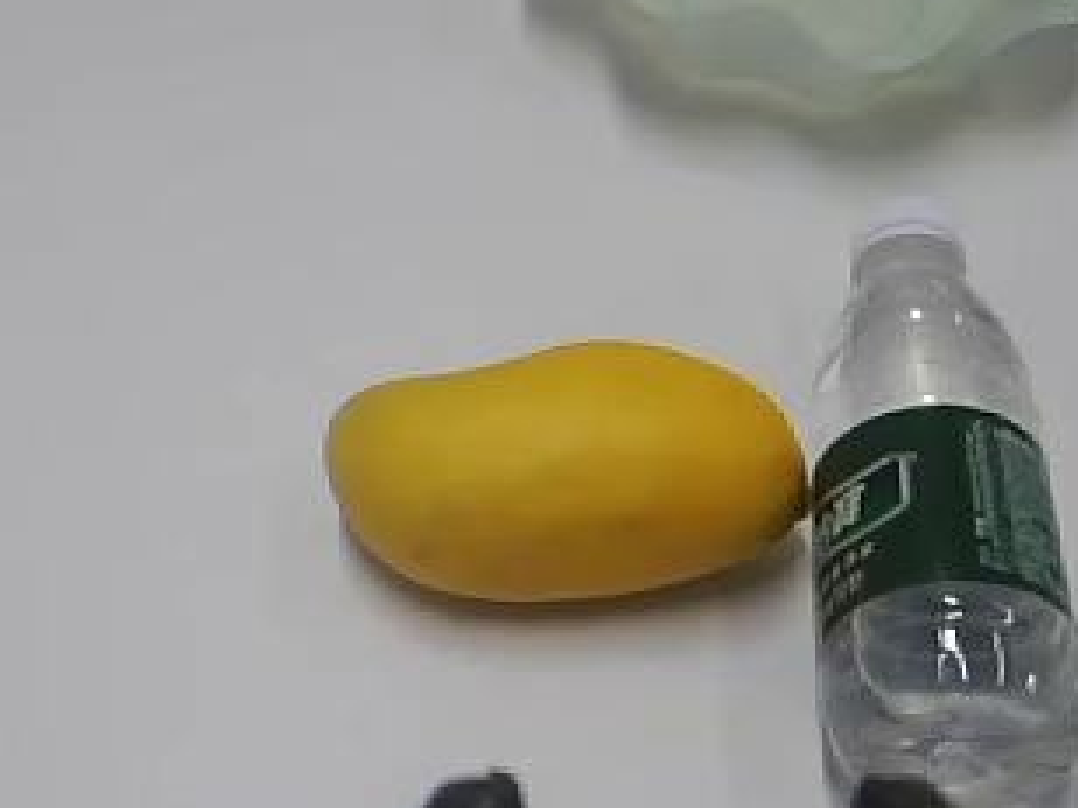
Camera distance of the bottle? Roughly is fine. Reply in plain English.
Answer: The distance from the camera to the bottle comes out to 37cm.
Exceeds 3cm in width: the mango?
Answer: yes
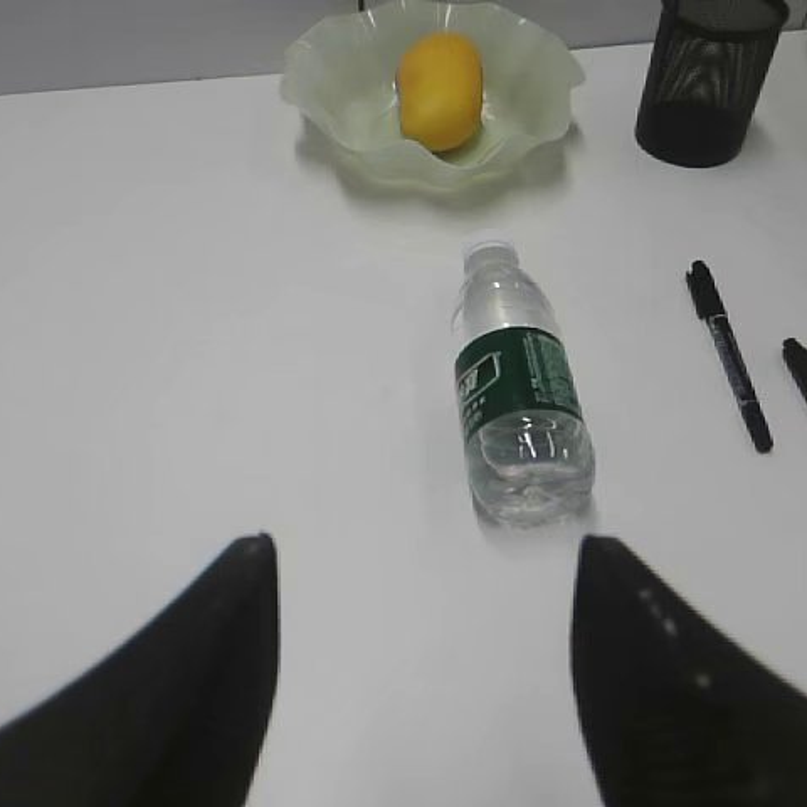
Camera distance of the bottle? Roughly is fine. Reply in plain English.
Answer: The distance from the camera to the bottle comes out to 37cm.
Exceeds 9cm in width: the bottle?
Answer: no
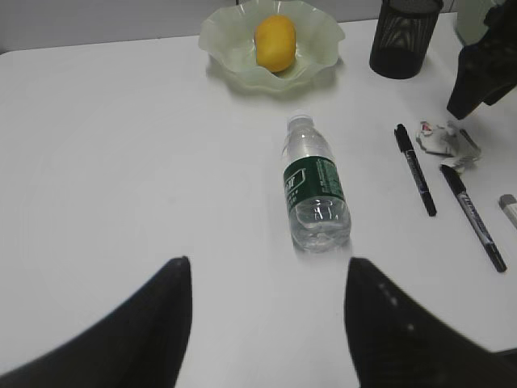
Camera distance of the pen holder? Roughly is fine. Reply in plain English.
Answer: The distance from the camera to the pen holder comes out to 55cm.
